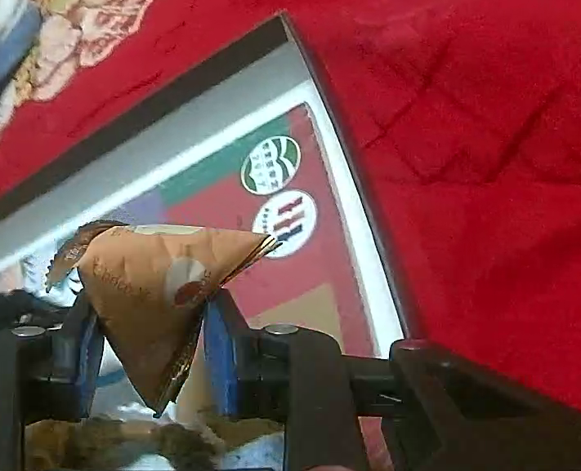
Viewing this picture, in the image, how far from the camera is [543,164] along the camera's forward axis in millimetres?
196

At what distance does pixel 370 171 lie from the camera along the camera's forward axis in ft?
0.810

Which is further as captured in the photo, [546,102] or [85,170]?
[85,170]

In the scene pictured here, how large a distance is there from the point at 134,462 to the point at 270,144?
149 mm

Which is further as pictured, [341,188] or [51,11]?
[51,11]

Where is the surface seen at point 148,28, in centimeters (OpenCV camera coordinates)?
(-9.8, -14.6, 40.3)

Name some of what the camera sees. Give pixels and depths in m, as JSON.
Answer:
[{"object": "crumpled brown packet", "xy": [159, 296], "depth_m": 0.135}, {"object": "box", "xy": [331, 100], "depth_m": 0.226}]

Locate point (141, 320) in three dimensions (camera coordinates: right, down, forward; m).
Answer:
(-0.033, 0.020, 0.135)

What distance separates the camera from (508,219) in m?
0.199

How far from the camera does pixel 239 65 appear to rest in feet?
0.921

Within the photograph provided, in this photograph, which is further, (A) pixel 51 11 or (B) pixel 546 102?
(A) pixel 51 11

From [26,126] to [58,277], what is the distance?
18.8cm

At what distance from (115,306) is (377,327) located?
101mm

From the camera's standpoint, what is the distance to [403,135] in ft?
0.797

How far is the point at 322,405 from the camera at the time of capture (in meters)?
0.079

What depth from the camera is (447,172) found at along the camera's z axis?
0.224 metres

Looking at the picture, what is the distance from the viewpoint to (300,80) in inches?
11.11

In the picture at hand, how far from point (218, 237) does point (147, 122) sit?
17.1cm
